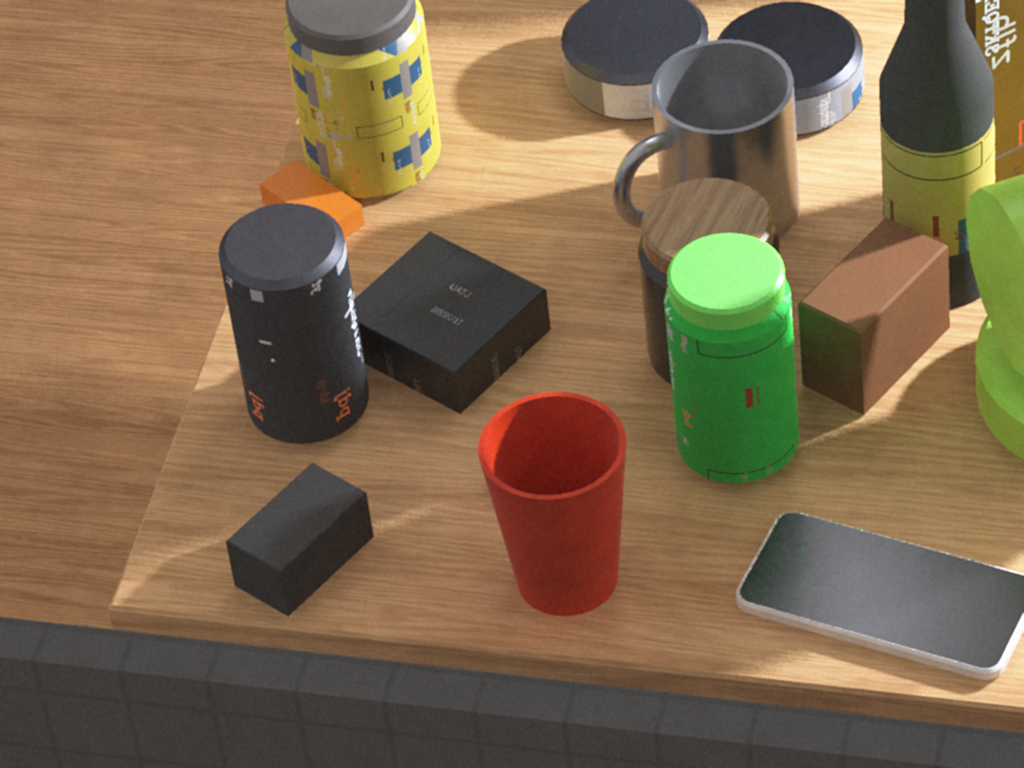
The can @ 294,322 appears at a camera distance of 2.19 m.
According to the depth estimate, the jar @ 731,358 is 2.13 m from the camera.
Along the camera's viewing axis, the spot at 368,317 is 2.27 m out.
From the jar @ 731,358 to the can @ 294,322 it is 0.23 m.
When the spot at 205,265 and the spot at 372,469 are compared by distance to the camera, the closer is the spot at 372,469.
